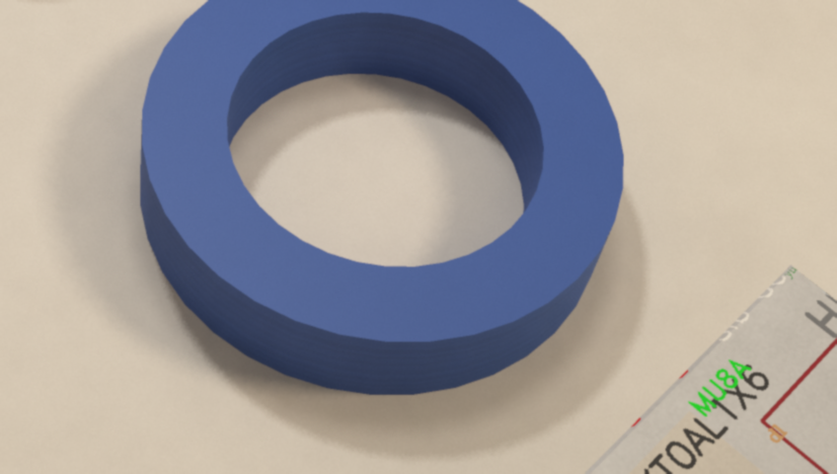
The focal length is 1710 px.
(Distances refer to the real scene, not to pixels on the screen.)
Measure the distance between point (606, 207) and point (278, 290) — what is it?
0.269 feet

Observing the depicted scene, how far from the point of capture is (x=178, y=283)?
1.306ft

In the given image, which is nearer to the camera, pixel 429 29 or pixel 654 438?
pixel 654 438

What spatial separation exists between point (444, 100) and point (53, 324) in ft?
0.392

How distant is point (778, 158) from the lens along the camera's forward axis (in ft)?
1.488

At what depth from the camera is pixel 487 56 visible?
1.405 ft

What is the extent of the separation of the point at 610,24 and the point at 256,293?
0.486ft

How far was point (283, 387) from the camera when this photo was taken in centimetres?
39.2

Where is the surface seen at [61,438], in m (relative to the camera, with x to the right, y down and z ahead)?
(-0.078, 0.044, 0.376)

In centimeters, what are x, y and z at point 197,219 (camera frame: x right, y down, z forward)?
(-5.0, -0.4, 38.5)

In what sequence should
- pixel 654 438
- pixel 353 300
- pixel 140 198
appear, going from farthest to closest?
pixel 140 198, pixel 353 300, pixel 654 438

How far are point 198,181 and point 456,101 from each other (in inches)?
3.35

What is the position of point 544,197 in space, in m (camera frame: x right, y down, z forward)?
(0.030, -0.009, 0.404)

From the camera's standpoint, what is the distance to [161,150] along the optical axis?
395 millimetres

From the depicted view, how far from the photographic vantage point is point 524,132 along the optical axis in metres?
0.427

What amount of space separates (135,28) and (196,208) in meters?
0.079

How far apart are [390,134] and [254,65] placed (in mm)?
42

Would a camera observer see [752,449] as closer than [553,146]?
Yes

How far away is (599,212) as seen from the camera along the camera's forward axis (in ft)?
1.324

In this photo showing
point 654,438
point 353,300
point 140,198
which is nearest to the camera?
point 654,438

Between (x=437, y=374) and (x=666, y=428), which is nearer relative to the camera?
(x=666, y=428)

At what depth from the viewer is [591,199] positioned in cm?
40.5

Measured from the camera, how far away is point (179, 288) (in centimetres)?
39.9
